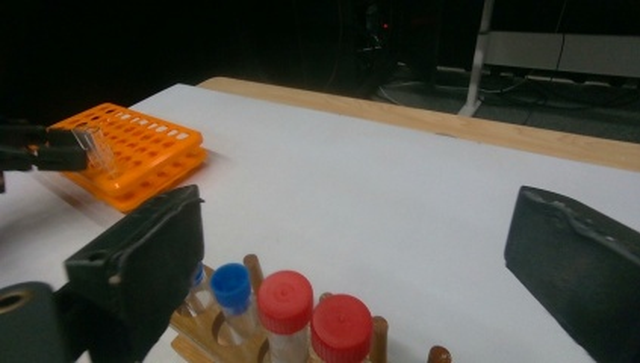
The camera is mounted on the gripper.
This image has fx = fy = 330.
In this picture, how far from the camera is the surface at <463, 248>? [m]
0.284 metres
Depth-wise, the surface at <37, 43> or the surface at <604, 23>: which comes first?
the surface at <37, 43>
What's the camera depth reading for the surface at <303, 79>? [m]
1.717 metres
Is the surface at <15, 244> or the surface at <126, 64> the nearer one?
the surface at <15, 244>
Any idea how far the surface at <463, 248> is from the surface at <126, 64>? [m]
1.327 metres
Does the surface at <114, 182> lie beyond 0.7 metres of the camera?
no
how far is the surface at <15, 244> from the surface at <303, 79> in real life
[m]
1.511 metres
